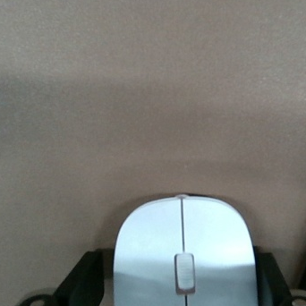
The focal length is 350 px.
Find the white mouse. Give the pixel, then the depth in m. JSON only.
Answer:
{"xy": [185, 289], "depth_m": 0.132}

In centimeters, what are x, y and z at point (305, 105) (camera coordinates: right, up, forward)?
(6.1, 1.9, 13.3)

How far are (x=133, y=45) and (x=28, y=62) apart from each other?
0.04 m

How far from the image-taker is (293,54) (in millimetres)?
130

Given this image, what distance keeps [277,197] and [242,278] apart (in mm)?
36

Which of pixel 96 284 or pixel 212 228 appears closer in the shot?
pixel 212 228

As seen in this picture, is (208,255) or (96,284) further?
(96,284)

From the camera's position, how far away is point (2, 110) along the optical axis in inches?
5.69

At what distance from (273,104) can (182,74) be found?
3.8 centimetres

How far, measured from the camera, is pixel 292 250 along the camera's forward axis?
0.14 m

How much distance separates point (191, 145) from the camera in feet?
0.46

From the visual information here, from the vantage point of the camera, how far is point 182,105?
0.14 m

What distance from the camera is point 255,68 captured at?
5.21 inches

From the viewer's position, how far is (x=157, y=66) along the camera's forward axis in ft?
0.45

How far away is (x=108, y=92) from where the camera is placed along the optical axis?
0.14m

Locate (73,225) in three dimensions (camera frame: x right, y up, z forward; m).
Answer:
(-0.032, -0.030, 0.150)

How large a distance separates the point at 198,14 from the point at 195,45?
1.1 cm
